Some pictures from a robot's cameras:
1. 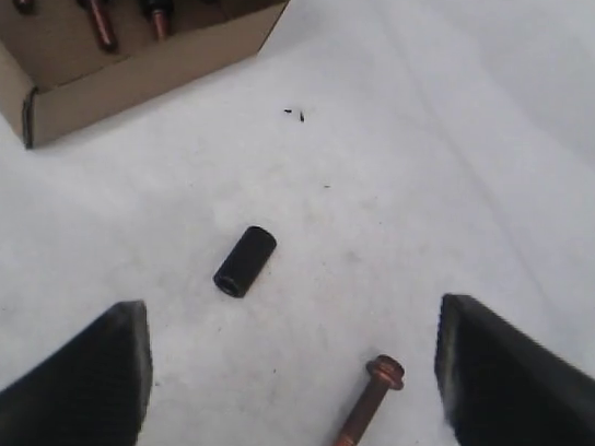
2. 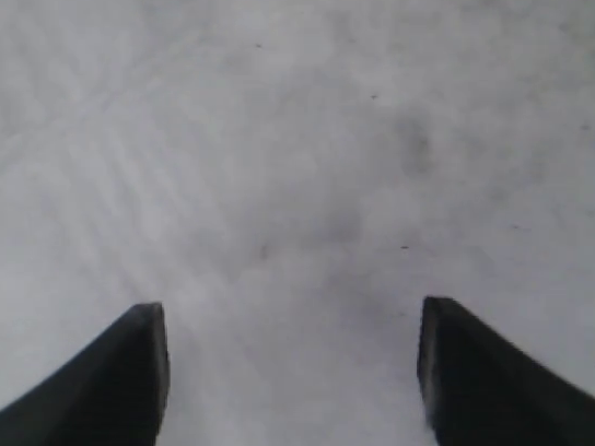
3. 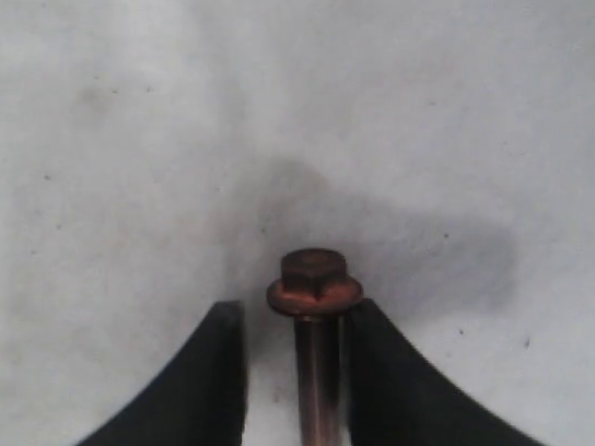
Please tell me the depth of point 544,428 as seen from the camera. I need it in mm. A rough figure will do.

143

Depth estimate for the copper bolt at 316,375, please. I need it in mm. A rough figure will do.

115

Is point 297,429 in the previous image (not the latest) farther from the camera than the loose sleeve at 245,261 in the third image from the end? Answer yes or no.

No.

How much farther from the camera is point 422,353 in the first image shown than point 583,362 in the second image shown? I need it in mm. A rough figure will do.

69

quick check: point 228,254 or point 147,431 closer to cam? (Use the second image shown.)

point 147,431

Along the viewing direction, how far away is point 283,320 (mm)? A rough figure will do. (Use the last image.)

129

